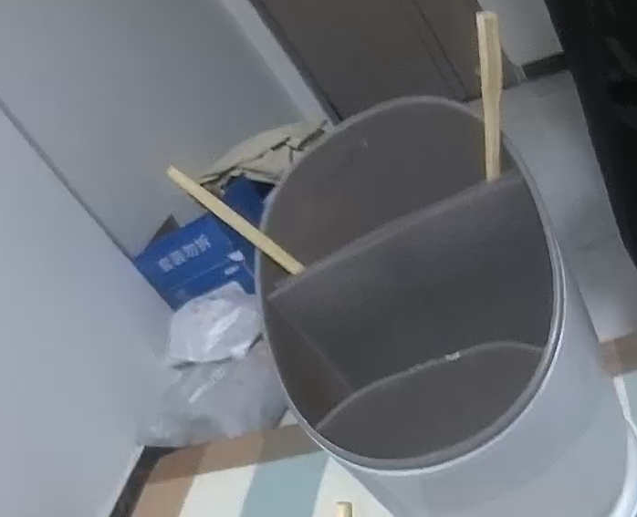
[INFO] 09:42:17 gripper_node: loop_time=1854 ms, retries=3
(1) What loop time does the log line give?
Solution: 1854 ms
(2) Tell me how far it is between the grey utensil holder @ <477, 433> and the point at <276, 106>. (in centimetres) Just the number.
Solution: 230
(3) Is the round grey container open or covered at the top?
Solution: Open at the top
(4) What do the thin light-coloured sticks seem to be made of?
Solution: They seem to be made of wood or bamboo.
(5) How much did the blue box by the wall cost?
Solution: The photo doesn't show what the blue box cost, so I can't tell.
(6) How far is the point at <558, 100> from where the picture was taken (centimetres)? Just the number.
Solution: 180
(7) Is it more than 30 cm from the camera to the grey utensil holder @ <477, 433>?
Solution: no
